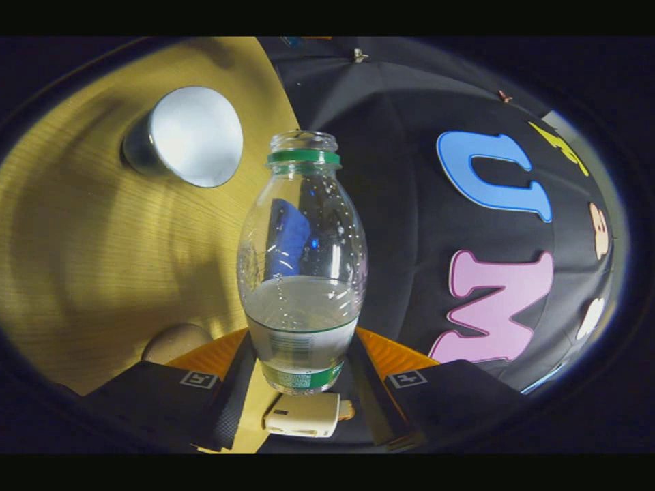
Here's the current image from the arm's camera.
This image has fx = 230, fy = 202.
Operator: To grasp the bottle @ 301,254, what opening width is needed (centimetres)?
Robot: 6.0cm
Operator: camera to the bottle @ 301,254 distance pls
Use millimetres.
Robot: 91mm
